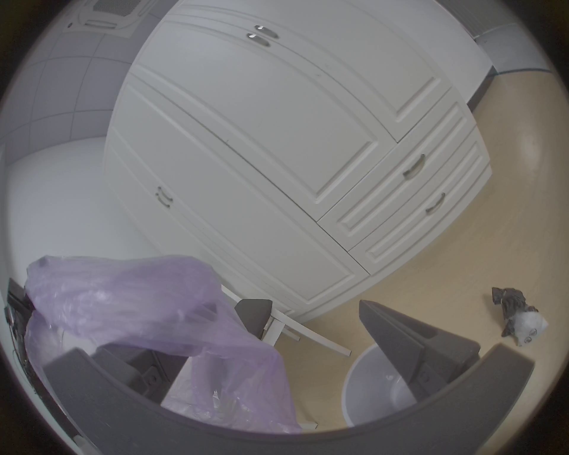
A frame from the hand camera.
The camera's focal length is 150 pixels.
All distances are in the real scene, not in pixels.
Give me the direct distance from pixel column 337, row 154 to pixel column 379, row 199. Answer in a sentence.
A straight line from pixel column 337, row 154 to pixel column 379, row 199 would be 0.217m long.

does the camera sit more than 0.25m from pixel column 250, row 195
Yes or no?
yes

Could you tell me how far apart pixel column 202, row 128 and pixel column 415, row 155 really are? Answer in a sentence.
The real-world distance between pixel column 202, row 128 and pixel column 415, row 155 is approximately 0.768m.

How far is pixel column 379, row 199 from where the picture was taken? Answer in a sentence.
Along the camera's viewing axis, pixel column 379, row 199 is 0.483m out.

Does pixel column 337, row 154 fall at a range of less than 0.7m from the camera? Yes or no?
yes

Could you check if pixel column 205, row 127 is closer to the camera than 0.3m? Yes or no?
no

